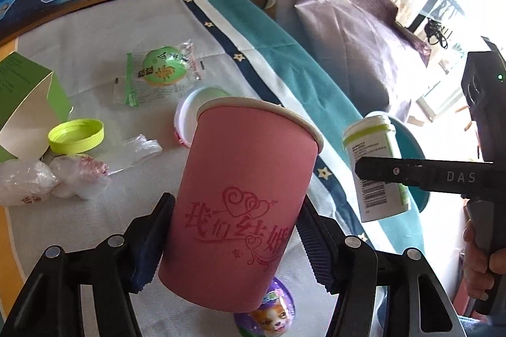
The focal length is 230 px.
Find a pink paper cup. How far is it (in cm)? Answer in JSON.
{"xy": [243, 204], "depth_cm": 8.1}
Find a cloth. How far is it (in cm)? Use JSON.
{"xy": [99, 49], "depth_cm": 25.0}
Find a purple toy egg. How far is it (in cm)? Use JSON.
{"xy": [269, 315], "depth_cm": 13.2}
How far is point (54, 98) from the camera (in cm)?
15.8
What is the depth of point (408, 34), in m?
0.523
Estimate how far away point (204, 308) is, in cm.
14.4
